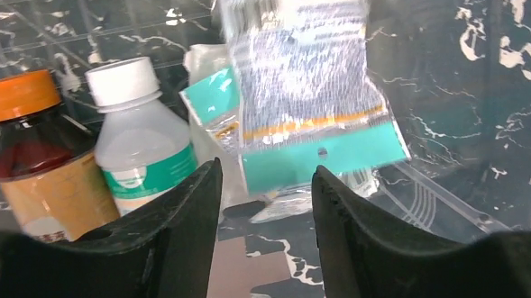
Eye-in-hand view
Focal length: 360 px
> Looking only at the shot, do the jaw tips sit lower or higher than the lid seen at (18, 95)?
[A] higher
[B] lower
[B] lower
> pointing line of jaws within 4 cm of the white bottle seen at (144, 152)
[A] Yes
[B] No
[B] No
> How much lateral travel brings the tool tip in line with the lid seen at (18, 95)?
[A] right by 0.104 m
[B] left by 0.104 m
[B] left by 0.104 m
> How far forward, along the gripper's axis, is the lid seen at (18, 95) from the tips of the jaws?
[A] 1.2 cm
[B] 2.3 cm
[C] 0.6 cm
[B] 2.3 cm
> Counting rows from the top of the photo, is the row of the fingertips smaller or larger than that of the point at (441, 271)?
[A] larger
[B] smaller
[B] smaller
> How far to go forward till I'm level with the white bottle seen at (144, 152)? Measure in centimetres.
1.2 cm
